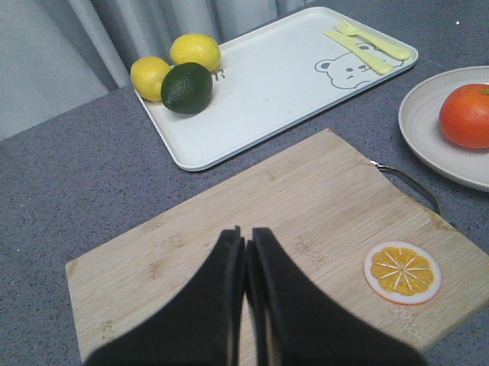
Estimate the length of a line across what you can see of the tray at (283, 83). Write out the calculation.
True size ≈ 37.9 cm
Opposite edges: (159, 134), (372, 28)
Apparent size = sqrt((372 - 159)^2 + (134 - 28)^2) = 238 px
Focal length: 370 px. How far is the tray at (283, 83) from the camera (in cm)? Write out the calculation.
Depth = focal length * true size / apparent size = 370 * 37.9 / 238 = 58.9 cm
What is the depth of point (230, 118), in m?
0.53
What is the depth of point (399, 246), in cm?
32.7
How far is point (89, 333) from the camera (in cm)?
32.8
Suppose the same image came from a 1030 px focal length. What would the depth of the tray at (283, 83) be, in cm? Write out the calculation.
Depth = focal length * true size / apparent size = 1030 * 37.9 / 238 = 164.0 cm
